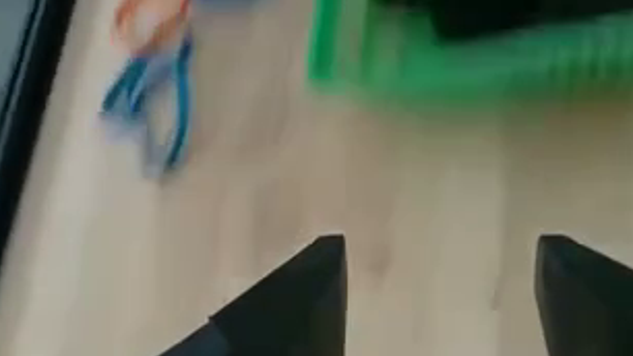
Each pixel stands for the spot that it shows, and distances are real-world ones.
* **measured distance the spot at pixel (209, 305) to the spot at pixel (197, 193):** 0.059 meters
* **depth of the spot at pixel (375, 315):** 0.270 meters
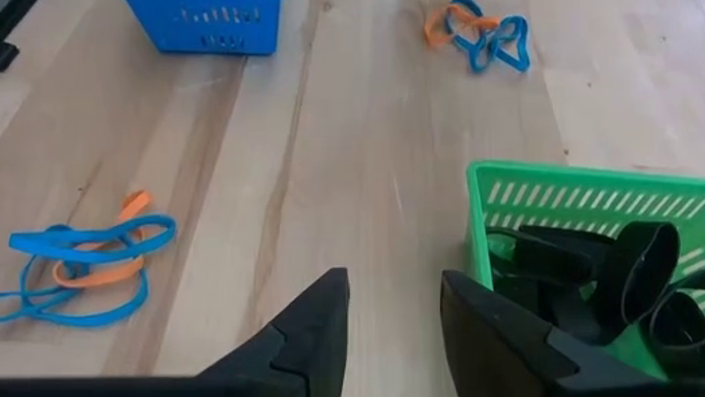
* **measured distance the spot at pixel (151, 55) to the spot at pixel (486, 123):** 0.254 meters
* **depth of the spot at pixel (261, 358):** 0.062 meters
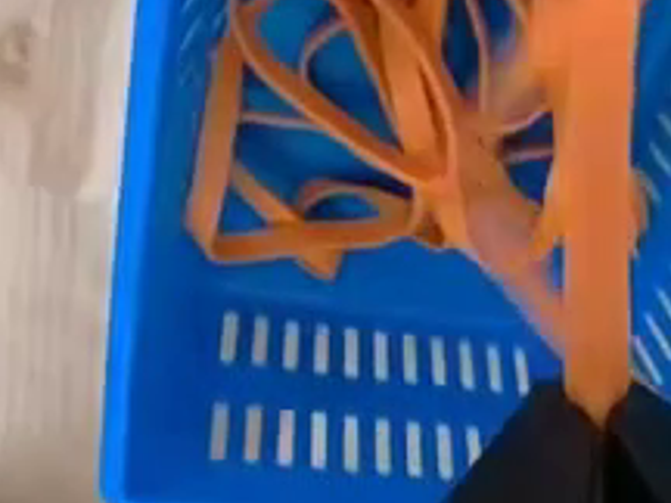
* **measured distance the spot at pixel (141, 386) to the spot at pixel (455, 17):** 0.091 meters
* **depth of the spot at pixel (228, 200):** 0.215 meters
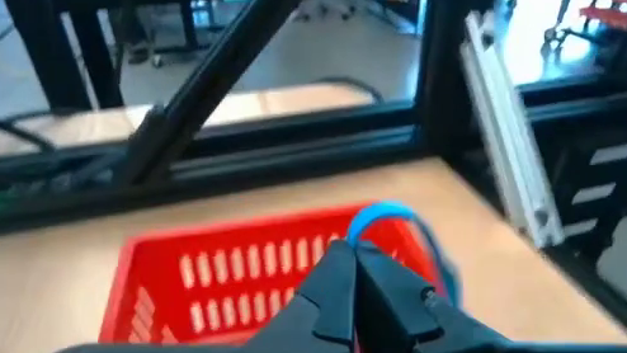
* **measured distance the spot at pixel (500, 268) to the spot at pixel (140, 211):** 0.223 meters
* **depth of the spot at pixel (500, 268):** 0.220 meters
